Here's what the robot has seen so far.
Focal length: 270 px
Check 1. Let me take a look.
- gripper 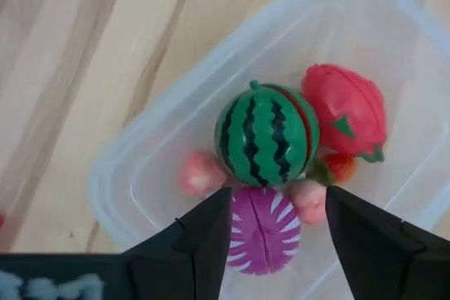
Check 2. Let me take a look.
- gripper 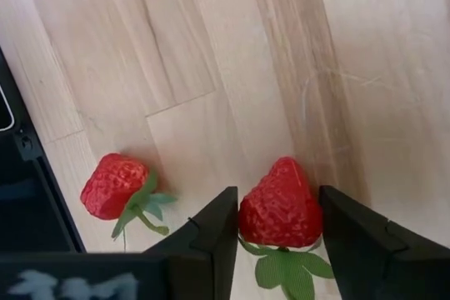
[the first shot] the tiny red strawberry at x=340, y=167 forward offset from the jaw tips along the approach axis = 3 inches
